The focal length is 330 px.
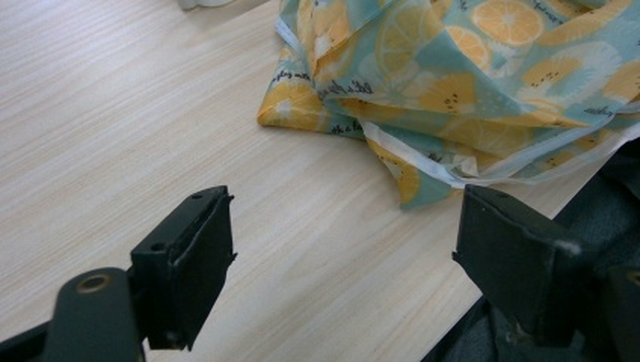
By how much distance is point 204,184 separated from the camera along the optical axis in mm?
180

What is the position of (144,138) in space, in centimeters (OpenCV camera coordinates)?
(-10.4, -2.6, 19.3)

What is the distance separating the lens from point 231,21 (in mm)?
242

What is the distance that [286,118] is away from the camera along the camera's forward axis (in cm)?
19.1

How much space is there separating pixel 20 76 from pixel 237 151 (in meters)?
0.162

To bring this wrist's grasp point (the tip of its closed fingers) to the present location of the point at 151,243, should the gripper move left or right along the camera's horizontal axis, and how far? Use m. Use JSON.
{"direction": "left", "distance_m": 0.045}

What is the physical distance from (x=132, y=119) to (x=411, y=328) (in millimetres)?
195

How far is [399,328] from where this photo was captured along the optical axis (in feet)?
0.486

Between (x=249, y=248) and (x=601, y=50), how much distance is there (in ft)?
0.661

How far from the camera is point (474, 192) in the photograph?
9.1cm

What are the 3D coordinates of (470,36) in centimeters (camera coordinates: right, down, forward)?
(10.7, -10.3, 23.2)

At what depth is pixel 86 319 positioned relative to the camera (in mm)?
55

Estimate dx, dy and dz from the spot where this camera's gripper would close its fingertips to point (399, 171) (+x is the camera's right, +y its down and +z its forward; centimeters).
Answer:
(3.0, -1.2, 5.1)

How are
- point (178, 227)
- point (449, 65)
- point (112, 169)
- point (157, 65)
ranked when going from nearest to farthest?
1. point (178, 227)
2. point (449, 65)
3. point (112, 169)
4. point (157, 65)

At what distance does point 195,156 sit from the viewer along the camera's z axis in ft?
0.617

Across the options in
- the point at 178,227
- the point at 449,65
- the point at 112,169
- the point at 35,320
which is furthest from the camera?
the point at 112,169

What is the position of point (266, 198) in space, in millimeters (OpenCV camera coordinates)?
(-29, 9, 177)

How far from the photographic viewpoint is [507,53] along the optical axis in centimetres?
22.7

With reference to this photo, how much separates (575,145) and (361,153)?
11.6 cm

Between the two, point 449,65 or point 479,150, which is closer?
point 449,65

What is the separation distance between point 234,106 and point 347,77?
91 millimetres

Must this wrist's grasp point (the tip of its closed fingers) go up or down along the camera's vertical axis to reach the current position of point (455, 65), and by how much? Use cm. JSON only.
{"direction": "up", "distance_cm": 5.1}

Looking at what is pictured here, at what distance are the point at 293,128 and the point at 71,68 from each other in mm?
160

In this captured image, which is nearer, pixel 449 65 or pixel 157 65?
pixel 449 65

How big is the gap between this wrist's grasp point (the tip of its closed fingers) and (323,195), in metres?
0.065

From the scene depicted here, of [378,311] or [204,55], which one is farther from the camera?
[204,55]

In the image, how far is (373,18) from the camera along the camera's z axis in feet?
0.409
